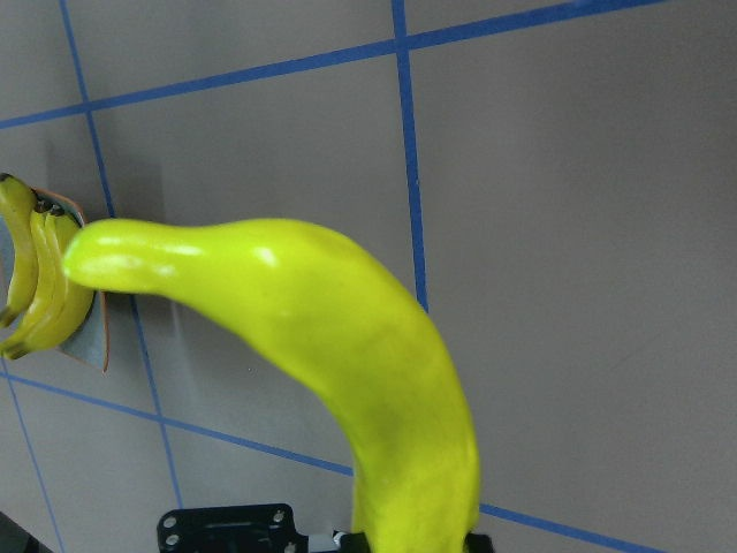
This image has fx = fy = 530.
Question: Distance to the point at column 557, row 138 exceeds distance to the point at column 719, row 16 by how much in millimetres?
Answer: 62

Question: Could you figure out which of the point at column 323, row 414 and the point at column 627, row 483 is farther away?
Answer: point at column 323, row 414

Question: Let me know the depth of the point at column 715, row 494. Use millimetres.
Answer: 375

Question: Need to know the nearer one: the point at column 99, row 483 or the point at column 621, row 173.
Answer: point at column 621, row 173

